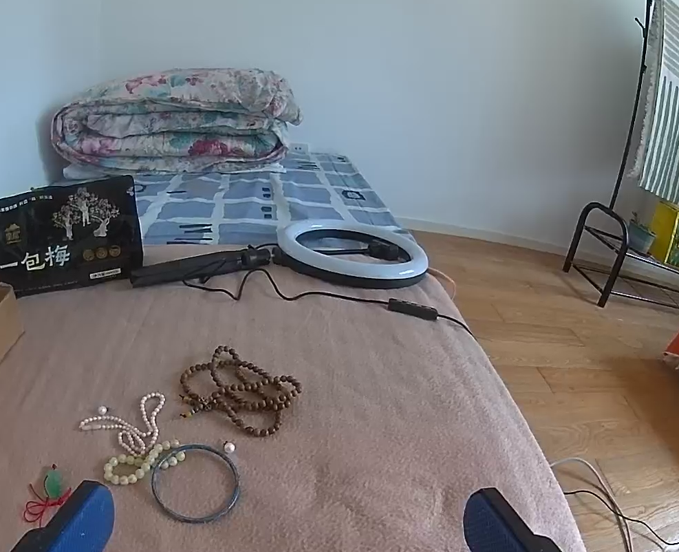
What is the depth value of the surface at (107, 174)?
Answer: 113.3 cm
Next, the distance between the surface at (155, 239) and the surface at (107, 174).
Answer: 59.5 cm
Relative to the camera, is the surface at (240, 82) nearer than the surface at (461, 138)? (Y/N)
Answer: Y
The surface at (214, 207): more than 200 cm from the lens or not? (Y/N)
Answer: N
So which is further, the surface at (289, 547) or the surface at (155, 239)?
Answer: the surface at (155, 239)
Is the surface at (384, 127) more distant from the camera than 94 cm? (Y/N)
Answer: Y
